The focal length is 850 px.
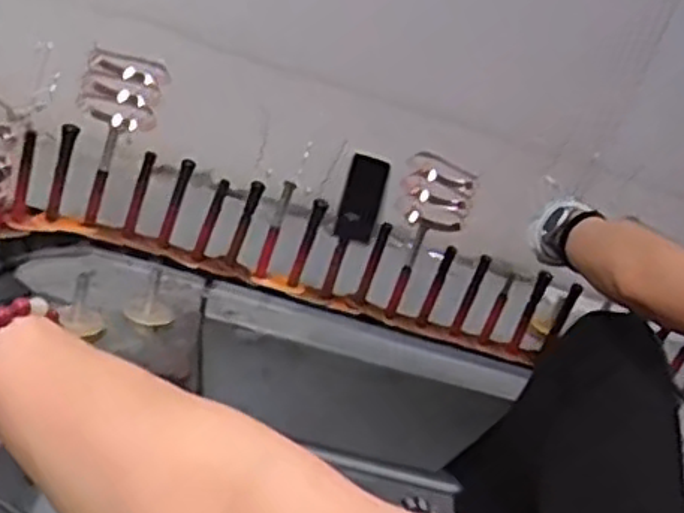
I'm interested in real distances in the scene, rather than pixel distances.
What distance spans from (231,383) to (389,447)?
0.242m

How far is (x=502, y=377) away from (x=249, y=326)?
366mm

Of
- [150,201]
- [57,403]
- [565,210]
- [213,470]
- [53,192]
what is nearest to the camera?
[213,470]

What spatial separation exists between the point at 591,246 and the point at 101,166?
684 mm

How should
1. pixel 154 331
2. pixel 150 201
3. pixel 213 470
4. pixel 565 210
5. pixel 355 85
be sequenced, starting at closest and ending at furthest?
pixel 213 470, pixel 565 210, pixel 154 331, pixel 150 201, pixel 355 85

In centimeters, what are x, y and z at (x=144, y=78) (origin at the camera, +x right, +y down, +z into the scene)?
(-25.6, -23.1, 110.6)

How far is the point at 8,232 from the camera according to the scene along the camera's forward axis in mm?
1132

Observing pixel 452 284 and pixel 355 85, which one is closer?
pixel 452 284

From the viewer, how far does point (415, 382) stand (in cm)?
116.8

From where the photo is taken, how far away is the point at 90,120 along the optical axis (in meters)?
1.143

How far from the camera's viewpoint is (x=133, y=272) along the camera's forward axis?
1161 millimetres

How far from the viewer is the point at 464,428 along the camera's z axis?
3.840 feet

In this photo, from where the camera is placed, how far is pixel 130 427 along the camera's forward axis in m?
0.356

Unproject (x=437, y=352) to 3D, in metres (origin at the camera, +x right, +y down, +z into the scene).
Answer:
(0.138, 0.138, 1.221)

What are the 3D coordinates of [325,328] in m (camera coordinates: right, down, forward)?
(-0.023, 0.101, 1.188)

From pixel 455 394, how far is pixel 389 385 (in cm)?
9.1

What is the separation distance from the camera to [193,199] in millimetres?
1480

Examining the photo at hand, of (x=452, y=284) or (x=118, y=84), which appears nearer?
(x=118, y=84)

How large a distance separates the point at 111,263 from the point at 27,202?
142 millimetres

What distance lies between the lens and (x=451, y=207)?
116.1 centimetres

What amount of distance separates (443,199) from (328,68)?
0.548m

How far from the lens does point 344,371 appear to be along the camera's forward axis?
1171 mm
